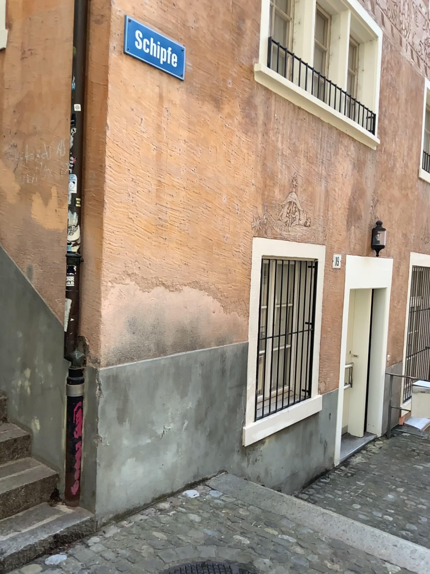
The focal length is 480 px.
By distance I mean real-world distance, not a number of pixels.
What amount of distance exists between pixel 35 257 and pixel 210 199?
127 cm

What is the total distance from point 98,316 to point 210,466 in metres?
1.64

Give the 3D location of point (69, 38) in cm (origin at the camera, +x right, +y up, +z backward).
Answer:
(-90, 152, -294)

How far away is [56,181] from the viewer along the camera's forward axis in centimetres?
297

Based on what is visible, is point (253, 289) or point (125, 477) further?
point (253, 289)

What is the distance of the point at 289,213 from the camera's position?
4324 mm

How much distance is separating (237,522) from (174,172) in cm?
225

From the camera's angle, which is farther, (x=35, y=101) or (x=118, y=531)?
(x=35, y=101)

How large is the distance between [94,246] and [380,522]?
11.8 ft

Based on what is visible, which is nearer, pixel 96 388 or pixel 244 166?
pixel 96 388

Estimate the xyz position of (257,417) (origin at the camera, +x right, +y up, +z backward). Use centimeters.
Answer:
(37, -116, -423)

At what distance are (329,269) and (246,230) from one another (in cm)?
148

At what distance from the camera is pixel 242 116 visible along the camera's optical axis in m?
3.69

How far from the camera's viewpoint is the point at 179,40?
3.09m

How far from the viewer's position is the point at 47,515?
2.74 m

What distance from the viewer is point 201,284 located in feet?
11.4

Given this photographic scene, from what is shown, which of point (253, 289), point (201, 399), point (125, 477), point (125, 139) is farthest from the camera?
point (253, 289)

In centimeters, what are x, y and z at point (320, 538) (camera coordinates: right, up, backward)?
(62, -150, -285)

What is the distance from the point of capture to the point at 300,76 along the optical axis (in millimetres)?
4422

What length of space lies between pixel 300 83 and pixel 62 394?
341 cm

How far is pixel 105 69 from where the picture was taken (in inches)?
106

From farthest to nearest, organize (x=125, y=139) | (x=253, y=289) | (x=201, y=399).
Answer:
(x=253, y=289) > (x=201, y=399) > (x=125, y=139)

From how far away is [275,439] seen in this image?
447cm
